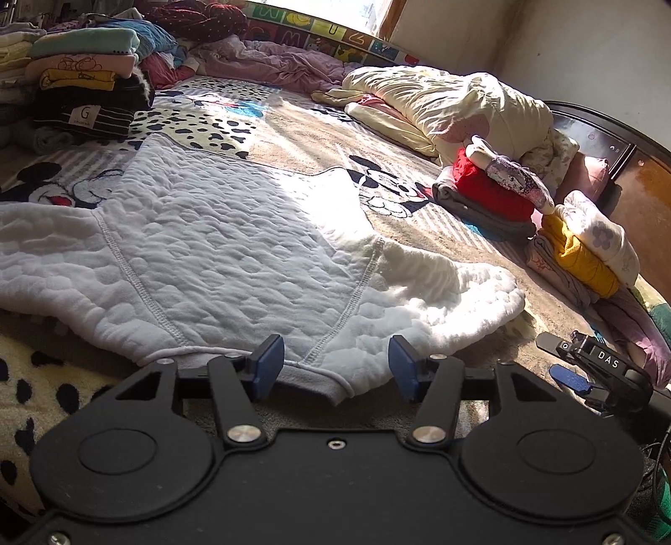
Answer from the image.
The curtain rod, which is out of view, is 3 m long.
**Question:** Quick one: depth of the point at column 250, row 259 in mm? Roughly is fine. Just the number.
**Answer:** 254

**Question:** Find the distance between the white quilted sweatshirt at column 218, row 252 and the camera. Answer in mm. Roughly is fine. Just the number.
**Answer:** 245

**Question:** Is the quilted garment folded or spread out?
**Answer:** Spread out.

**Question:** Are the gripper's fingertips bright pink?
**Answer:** No, they're blue.

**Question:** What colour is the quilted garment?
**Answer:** The quilted garment is white.

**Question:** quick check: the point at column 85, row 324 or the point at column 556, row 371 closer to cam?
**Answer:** point at column 85, row 324

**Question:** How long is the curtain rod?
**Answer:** The curtain rod is 3 m long.

